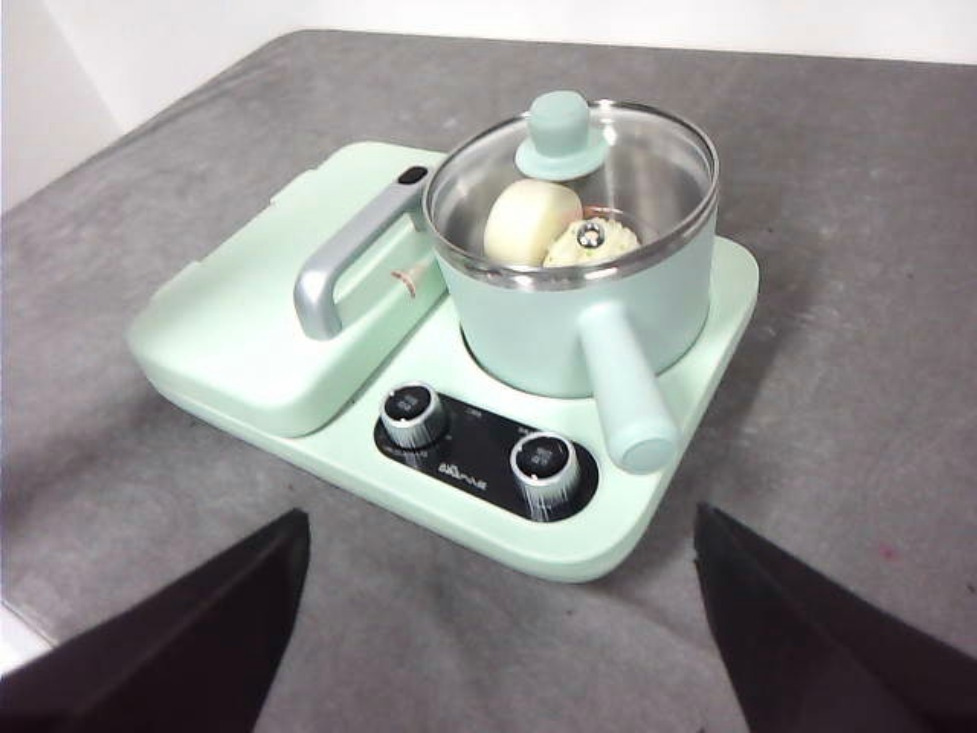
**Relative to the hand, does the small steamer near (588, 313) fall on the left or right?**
right

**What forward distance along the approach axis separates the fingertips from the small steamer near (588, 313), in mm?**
214

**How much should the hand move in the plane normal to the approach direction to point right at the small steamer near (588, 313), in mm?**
right by 42, down by 25

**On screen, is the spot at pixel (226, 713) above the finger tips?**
no

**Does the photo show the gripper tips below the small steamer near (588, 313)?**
yes

